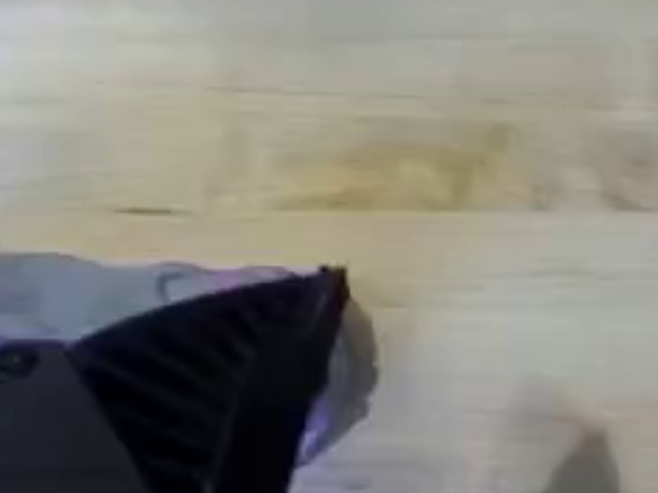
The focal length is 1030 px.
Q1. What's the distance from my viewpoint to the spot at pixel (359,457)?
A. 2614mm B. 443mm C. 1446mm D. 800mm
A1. B

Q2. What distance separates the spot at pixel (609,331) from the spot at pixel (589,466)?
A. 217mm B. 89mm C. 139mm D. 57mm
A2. D

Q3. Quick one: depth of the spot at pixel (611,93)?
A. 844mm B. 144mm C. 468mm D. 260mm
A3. C

